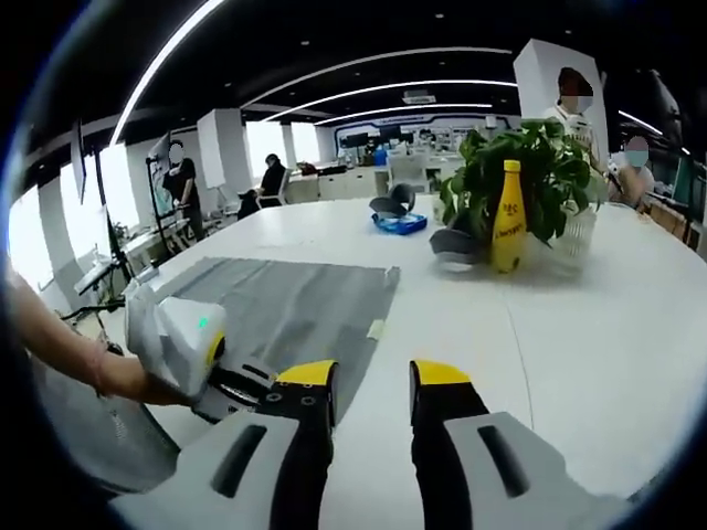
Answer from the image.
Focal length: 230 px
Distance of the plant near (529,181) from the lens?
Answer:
Depth: 12.5in.
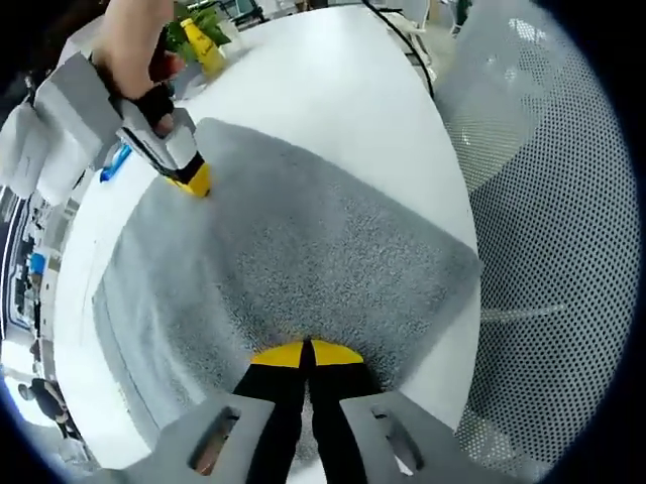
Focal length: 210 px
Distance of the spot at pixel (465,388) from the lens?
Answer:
Depth: 3.4in.
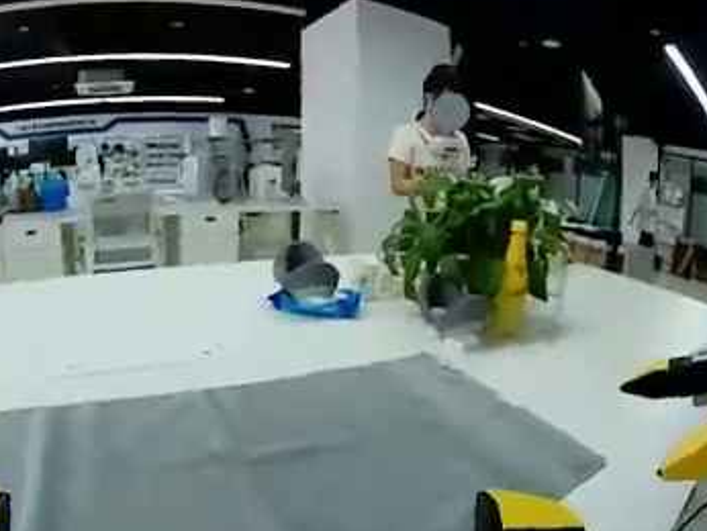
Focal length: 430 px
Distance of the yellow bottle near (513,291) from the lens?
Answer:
Depth: 29.4in.
